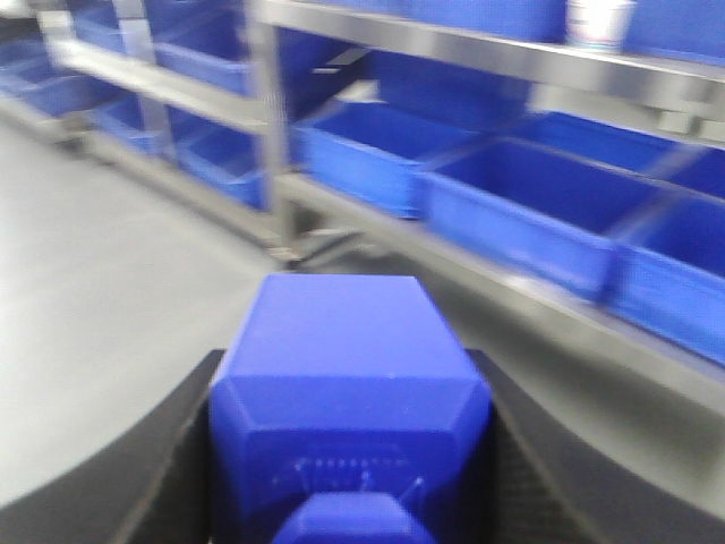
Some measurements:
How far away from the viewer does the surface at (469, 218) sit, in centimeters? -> About 131.4 cm.
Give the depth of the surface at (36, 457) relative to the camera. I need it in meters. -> About 1.291 m.
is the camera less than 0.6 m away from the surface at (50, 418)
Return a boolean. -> False
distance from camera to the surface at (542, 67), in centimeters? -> About 103.4 cm.
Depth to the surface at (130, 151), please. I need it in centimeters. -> About 242.9 cm.
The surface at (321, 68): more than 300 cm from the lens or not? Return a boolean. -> False
